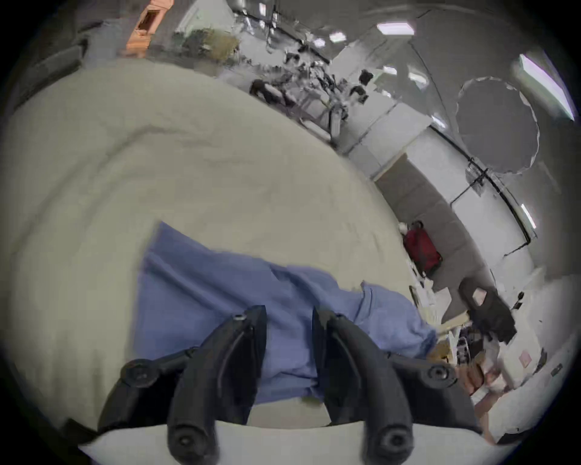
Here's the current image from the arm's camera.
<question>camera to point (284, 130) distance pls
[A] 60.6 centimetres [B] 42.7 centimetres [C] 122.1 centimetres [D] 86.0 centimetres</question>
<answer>A</answer>
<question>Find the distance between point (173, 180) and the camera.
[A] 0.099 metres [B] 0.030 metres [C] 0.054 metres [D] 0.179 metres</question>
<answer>D</answer>
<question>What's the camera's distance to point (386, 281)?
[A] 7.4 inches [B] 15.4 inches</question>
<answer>B</answer>
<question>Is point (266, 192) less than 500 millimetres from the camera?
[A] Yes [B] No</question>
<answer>A</answer>
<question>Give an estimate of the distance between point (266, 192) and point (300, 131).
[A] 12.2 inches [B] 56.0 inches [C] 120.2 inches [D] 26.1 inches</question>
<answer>D</answer>
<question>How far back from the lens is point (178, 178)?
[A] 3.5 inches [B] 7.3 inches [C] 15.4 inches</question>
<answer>B</answer>
